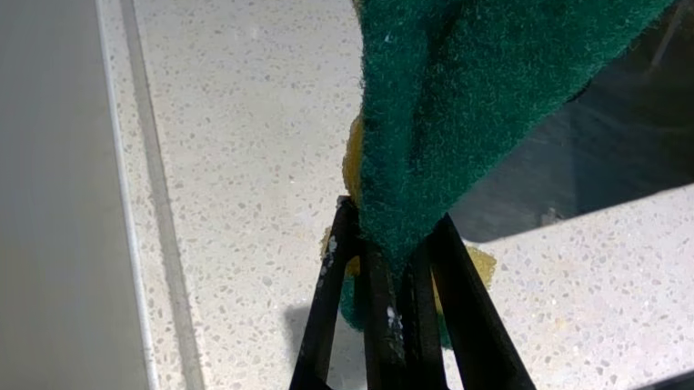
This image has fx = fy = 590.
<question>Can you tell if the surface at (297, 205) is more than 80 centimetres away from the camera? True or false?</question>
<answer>false</answer>
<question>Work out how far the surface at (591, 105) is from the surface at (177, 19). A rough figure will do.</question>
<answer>30 centimetres</answer>
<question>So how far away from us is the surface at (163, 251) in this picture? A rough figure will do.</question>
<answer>34 centimetres</answer>
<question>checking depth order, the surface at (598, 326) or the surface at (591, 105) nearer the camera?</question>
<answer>the surface at (598, 326)</answer>
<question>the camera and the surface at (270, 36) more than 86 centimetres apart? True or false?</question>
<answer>false</answer>
